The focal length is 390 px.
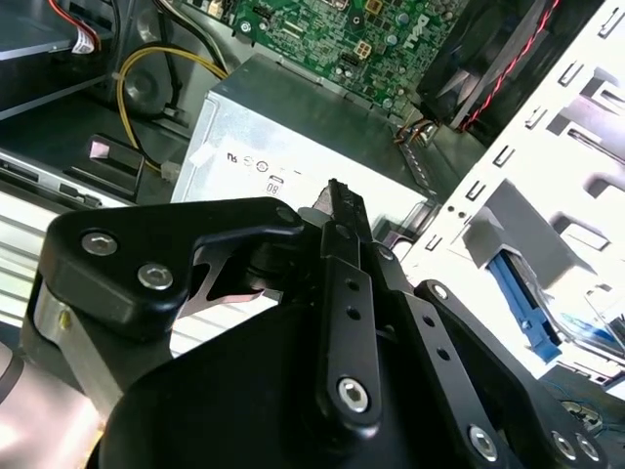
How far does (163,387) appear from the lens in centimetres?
6.1

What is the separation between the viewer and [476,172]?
7.82 inches

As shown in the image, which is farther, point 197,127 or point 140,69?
point 140,69

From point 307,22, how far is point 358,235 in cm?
23.5

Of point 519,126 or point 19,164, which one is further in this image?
point 19,164

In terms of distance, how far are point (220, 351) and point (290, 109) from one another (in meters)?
0.187

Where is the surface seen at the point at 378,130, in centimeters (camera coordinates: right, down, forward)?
(5.2, -7.8, 30.0)

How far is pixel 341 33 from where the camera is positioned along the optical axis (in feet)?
0.994

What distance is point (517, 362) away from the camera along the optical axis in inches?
3.88

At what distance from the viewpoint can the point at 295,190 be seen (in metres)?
0.222

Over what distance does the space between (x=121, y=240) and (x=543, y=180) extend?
39.8 cm

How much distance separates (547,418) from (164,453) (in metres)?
0.077

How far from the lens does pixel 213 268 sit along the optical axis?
10.0cm

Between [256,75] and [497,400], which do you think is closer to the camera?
[497,400]

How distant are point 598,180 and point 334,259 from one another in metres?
0.384

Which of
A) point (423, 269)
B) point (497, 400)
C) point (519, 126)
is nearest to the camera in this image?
point (497, 400)

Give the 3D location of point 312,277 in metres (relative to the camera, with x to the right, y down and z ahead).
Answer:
(0.000, 0.013, 0.108)

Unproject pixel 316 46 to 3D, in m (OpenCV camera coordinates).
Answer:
(0.004, -0.148, 0.309)

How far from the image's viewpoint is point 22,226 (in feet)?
0.751

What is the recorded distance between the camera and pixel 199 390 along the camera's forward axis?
6.3 cm

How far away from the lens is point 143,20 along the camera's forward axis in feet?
1.013

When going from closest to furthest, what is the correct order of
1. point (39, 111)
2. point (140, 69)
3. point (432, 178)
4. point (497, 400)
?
point (497, 400) → point (432, 178) → point (39, 111) → point (140, 69)

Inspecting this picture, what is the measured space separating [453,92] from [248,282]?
187mm
